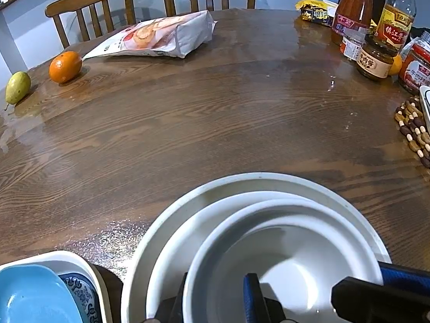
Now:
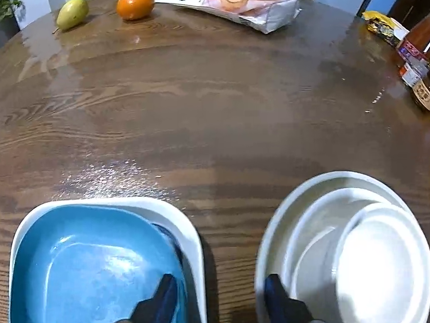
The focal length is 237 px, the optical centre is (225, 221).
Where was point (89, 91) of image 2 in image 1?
[30, 162]
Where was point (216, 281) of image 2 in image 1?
hidden
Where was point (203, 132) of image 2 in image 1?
[118, 176]
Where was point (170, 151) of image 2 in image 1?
[90, 203]
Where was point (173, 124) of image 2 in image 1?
[93, 176]
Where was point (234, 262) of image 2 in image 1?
hidden
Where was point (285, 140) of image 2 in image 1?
[201, 160]
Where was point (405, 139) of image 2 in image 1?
[358, 115]
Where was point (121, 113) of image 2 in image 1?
[53, 176]
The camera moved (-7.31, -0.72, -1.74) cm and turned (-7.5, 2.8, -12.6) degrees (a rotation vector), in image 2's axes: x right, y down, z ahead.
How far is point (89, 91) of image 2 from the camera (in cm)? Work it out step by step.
Same point in image 1: (30, 162)
Lens distortion: too large to triangulate
Estimated depth ≈ 20.4 cm
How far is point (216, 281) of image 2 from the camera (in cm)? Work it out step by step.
Same point in image 1: hidden, so can't triangulate
Estimated depth ≈ 16.6 cm
